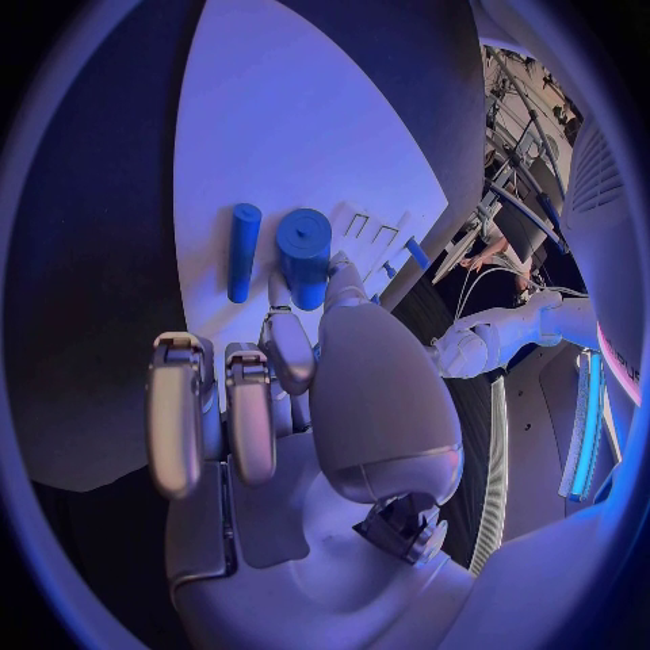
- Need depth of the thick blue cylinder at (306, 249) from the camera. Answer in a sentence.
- The thick blue cylinder at (306, 249) has a depth from the camera of 9.7 centimetres.
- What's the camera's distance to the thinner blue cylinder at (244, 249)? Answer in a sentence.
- The depth of the thinner blue cylinder at (244, 249) is 8.5 centimetres.
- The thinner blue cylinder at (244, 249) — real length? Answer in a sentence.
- The longest side of the thinner blue cylinder at (244, 249) is approximately 5.0 centimetres.
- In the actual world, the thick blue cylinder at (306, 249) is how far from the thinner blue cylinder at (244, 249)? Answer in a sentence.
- Measured point to point, the thick blue cylinder at (306, 249) and the thinner blue cylinder at (244, 249) are 3.4 centimetres apart.
